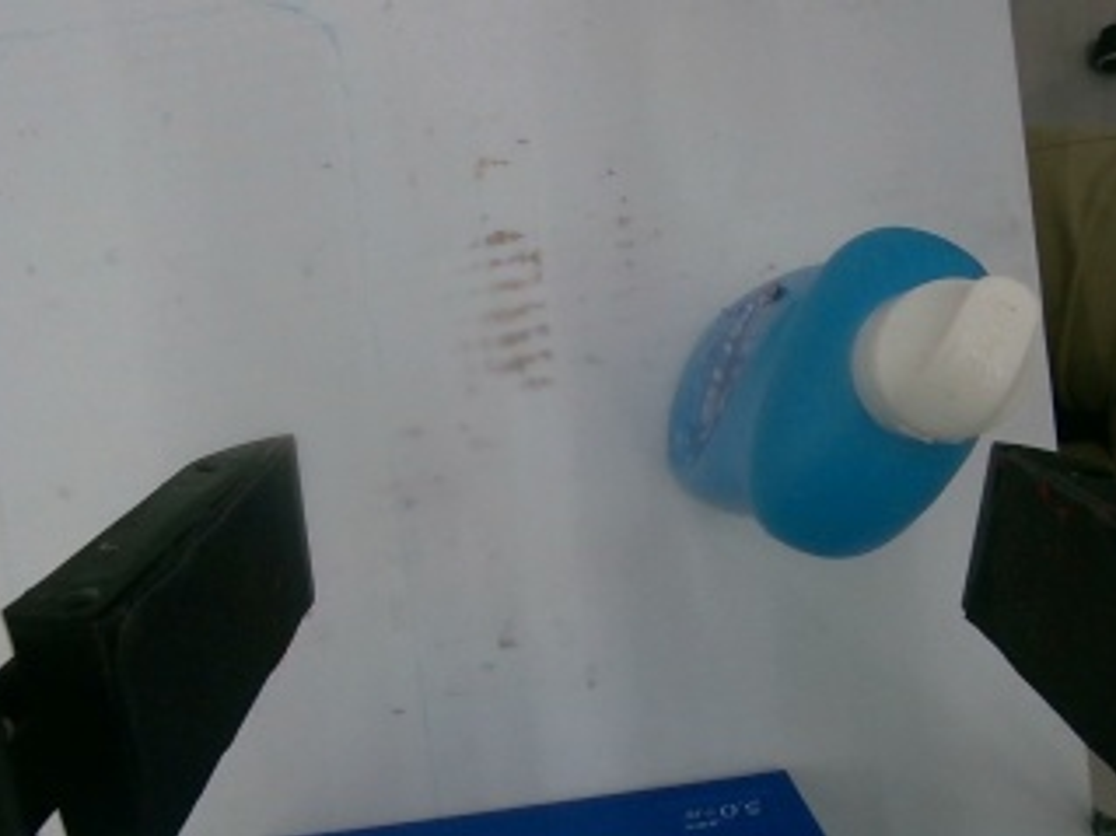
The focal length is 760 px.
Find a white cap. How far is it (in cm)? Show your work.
Pixel: (942, 344)
Edge pixels: (946, 281), (946, 438)
Size in pixels = 438 - 281 = 157 px
True size ~ 3.3 cm
Distance = focal length * true size / size in pixels = 760 * 3.3 / 157 = 16.0 cm
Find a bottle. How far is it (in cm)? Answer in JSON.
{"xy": [855, 369], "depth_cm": 16.7}
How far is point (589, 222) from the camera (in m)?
0.354
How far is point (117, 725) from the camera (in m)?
0.061
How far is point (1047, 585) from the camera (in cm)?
8.2
